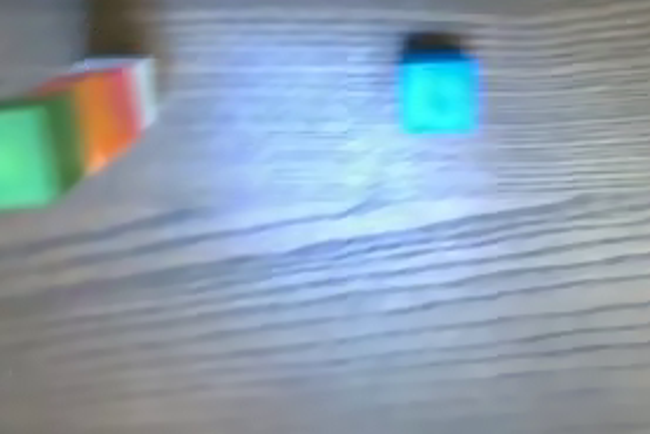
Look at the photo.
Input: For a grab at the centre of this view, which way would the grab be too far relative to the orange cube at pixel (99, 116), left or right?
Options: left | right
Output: right
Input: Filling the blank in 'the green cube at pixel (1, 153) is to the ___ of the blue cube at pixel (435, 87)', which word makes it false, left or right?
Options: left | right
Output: right
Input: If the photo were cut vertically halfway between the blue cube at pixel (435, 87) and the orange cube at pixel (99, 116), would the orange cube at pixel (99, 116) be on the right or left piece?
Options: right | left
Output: left
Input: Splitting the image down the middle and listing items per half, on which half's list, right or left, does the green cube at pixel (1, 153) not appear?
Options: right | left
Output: right
